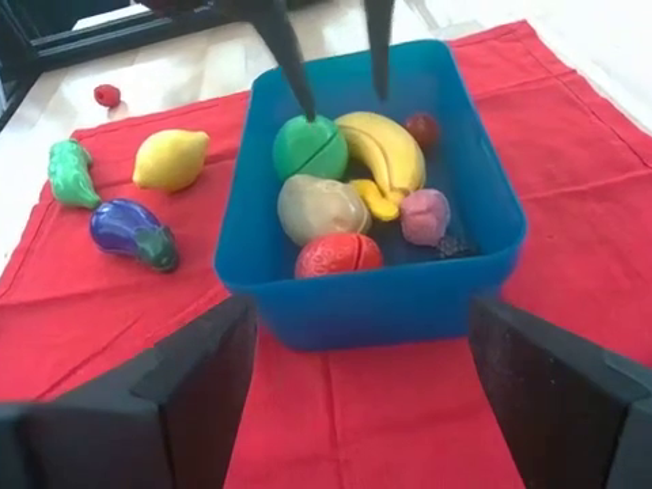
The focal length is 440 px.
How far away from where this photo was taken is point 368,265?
0.204 m

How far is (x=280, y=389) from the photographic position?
209 millimetres

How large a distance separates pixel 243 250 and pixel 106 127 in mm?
303

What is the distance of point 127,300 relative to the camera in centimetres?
27.0

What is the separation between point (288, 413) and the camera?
20.0cm

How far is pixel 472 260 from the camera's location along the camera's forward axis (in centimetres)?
16.0

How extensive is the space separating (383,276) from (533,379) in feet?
0.298

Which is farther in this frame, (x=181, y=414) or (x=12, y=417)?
(x=181, y=414)

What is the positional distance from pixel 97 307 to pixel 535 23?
433 mm

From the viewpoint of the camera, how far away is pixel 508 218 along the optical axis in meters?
0.180

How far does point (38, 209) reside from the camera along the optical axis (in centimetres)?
35.5

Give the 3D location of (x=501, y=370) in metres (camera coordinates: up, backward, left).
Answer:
(-0.025, -0.089, -0.036)

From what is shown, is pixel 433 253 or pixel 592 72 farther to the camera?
pixel 592 72

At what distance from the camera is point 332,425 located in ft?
0.632

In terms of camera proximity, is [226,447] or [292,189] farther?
[292,189]

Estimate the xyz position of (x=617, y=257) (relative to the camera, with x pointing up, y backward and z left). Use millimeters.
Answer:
(-7, -223, -149)

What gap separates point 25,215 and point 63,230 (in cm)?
5.6
